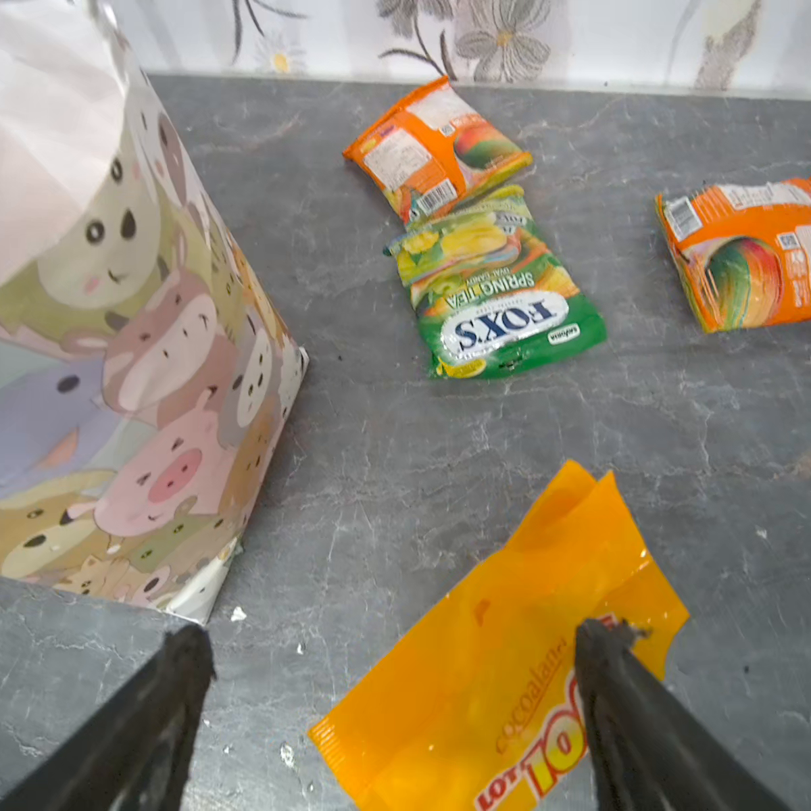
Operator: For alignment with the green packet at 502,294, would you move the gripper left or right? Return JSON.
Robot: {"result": "right"}
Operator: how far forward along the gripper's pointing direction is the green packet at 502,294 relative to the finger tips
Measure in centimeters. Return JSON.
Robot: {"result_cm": 27.8}
